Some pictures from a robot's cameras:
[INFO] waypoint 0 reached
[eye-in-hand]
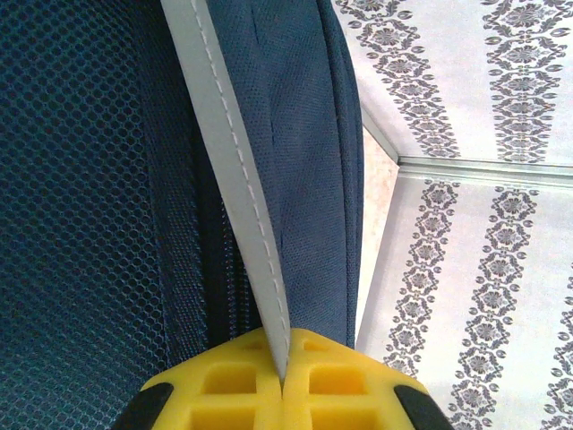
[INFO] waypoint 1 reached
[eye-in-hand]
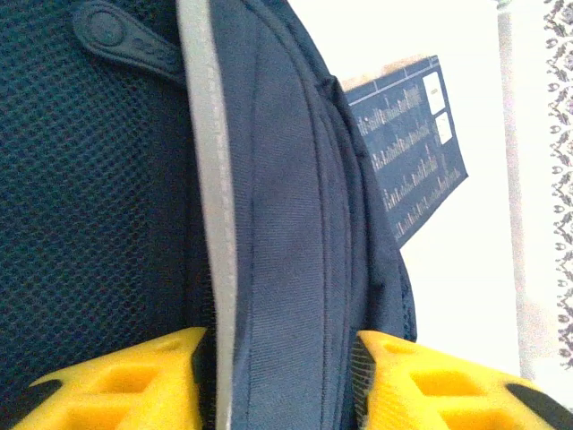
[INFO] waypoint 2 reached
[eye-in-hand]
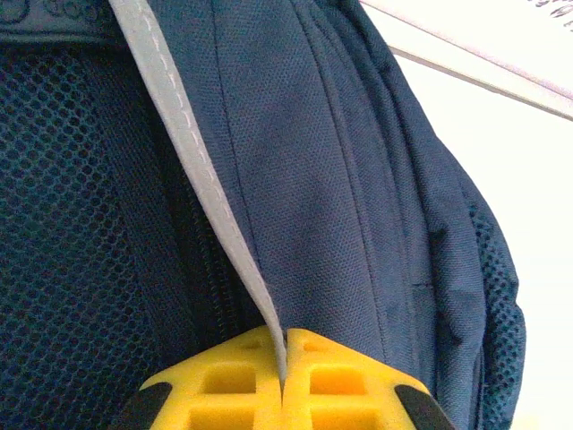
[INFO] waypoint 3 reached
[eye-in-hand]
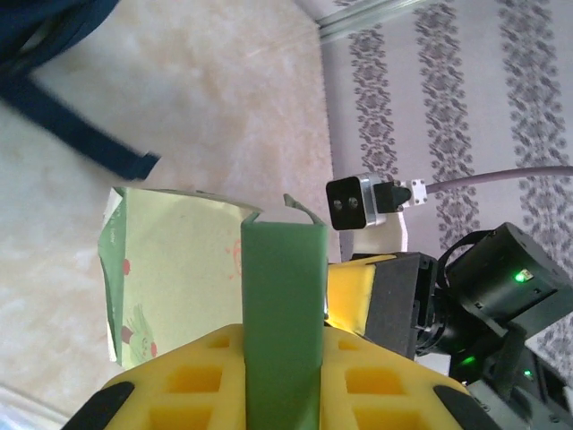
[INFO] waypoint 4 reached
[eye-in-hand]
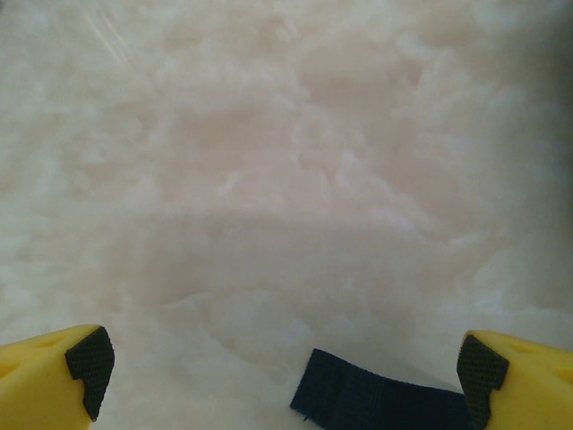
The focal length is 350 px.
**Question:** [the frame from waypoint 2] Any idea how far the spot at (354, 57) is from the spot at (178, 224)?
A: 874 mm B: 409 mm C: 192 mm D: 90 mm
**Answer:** D

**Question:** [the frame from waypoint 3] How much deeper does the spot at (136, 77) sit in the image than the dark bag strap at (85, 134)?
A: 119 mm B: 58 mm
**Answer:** B

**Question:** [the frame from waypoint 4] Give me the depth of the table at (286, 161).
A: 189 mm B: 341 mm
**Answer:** A

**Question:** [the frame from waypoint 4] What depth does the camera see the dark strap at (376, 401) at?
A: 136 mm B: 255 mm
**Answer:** A

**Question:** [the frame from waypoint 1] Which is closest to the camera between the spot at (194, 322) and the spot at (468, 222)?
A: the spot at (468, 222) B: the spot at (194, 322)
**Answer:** B

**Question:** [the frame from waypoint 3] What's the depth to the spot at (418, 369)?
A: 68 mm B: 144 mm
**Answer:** A

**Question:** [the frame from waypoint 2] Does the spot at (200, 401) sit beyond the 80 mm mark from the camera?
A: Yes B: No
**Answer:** B

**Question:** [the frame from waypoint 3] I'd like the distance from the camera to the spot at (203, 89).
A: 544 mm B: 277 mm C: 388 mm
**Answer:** C

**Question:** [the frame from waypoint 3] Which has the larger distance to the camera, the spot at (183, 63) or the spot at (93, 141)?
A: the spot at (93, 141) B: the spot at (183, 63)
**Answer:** B

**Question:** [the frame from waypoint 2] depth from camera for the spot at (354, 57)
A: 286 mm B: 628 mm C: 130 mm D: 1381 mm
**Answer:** C

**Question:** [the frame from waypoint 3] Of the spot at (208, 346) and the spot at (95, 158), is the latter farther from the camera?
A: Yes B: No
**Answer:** A

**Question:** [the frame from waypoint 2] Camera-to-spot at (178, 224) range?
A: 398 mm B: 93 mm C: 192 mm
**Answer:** B

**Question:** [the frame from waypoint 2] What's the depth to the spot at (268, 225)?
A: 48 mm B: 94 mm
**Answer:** B

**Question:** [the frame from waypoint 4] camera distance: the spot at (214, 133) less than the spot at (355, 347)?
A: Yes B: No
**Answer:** B

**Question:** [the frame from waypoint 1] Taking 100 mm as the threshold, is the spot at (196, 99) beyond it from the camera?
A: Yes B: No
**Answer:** B

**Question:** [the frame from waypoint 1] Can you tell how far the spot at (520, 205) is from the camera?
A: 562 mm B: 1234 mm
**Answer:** A

